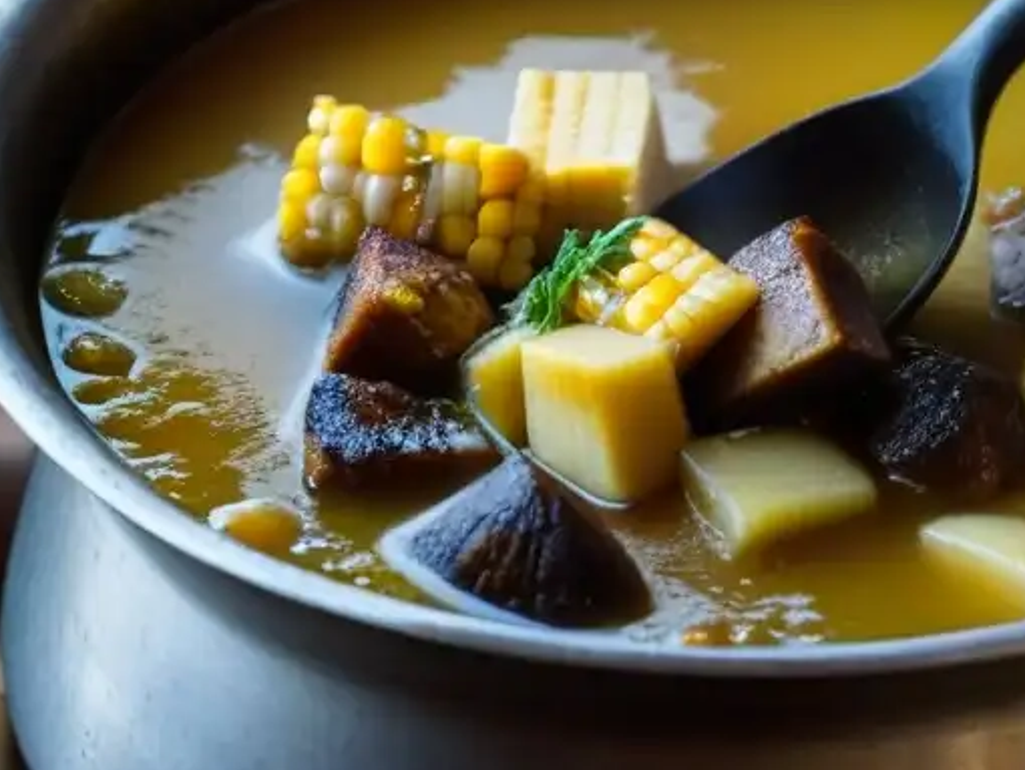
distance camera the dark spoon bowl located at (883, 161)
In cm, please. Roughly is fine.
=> 73
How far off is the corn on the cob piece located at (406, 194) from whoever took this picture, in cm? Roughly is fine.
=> 71
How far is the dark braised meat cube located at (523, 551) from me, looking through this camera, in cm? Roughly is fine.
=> 62
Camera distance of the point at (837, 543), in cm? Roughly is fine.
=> 66
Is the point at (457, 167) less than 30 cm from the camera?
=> No
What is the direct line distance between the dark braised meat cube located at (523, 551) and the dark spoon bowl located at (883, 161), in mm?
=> 140
